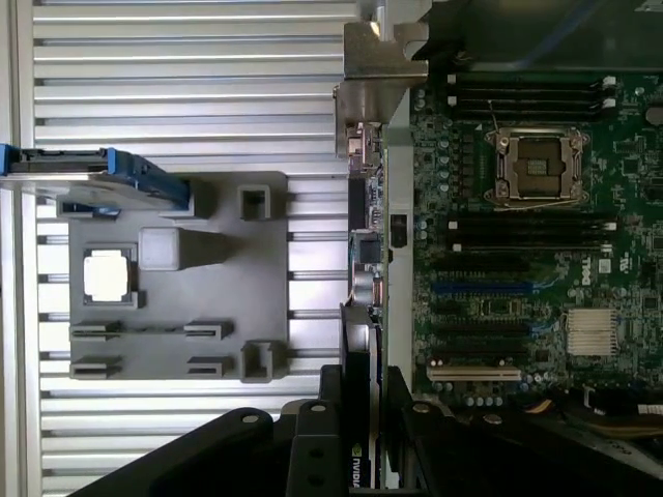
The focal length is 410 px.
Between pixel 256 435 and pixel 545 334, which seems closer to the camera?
pixel 256 435

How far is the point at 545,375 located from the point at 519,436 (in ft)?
1.12

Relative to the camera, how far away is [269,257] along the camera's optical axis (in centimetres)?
40.7

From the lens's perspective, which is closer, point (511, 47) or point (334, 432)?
point (334, 432)

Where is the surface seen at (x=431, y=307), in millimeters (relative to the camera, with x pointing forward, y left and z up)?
(390, -95, -52)

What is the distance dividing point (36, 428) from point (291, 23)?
48.5cm

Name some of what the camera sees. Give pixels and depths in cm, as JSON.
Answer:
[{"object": "holder", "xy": [228, 301], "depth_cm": 40.6}]

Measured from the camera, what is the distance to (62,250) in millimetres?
409

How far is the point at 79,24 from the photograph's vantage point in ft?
1.33

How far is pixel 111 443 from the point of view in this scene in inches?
16.34

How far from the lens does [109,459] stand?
1.364ft

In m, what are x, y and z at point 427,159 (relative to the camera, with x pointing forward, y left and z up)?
(0.386, -0.090, 0.088)

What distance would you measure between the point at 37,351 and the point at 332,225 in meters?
0.33

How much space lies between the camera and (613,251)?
391 millimetres

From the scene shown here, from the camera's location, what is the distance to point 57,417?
0.41 metres

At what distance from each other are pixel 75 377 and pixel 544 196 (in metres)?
0.48

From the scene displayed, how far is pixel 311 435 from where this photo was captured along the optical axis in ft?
0.31

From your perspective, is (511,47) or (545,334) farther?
(545,334)
